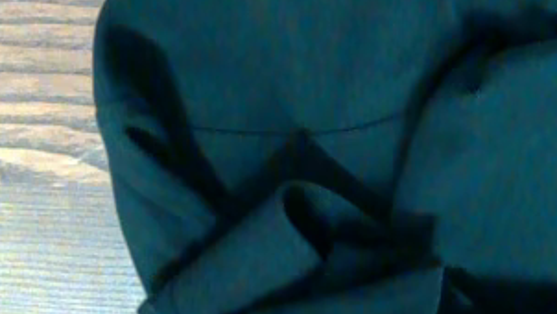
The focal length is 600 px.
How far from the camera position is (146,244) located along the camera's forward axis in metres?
0.241

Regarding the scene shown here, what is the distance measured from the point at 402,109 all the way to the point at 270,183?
59 mm

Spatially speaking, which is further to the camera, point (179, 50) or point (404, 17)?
point (179, 50)

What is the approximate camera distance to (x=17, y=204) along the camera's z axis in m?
0.270

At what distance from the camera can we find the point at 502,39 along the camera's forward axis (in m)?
0.217

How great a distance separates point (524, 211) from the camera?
224 millimetres

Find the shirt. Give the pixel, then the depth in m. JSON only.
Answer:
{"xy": [312, 231], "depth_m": 0.226}

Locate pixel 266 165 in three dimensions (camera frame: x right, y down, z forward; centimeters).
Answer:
(-0.5, 0.4, 23.9)

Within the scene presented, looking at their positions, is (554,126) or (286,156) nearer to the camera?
(554,126)

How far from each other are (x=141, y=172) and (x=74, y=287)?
78 mm

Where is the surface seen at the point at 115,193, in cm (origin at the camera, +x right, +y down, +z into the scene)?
(-6.7, 1.5, 24.5)

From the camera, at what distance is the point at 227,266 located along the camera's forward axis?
0.718 feet

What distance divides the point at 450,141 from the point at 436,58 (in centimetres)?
3.0

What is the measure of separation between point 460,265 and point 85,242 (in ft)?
0.531

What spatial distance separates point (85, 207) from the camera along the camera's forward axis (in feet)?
0.866

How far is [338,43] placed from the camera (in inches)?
8.72

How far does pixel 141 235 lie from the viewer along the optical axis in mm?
241
